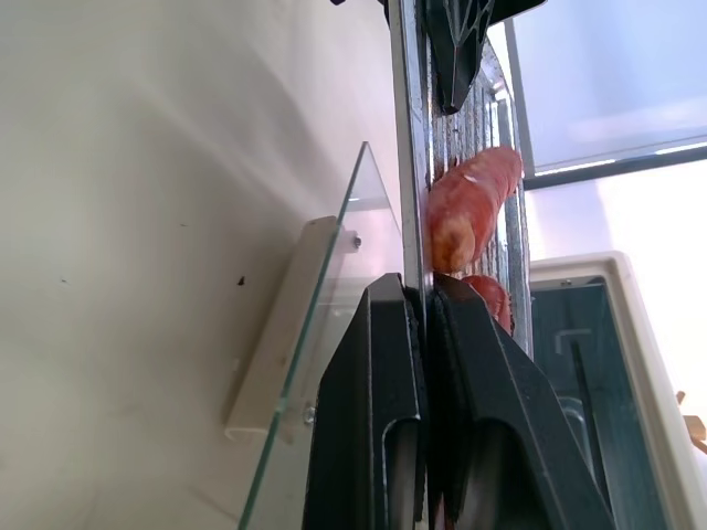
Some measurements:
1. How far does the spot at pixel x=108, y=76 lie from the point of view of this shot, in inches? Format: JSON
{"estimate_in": 6.3}
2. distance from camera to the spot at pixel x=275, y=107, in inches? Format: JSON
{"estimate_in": 11.0}
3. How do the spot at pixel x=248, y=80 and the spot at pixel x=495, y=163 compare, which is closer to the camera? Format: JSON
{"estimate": "spot at pixel x=495, y=163"}
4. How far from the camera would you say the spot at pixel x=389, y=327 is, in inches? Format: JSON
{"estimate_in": 2.7}
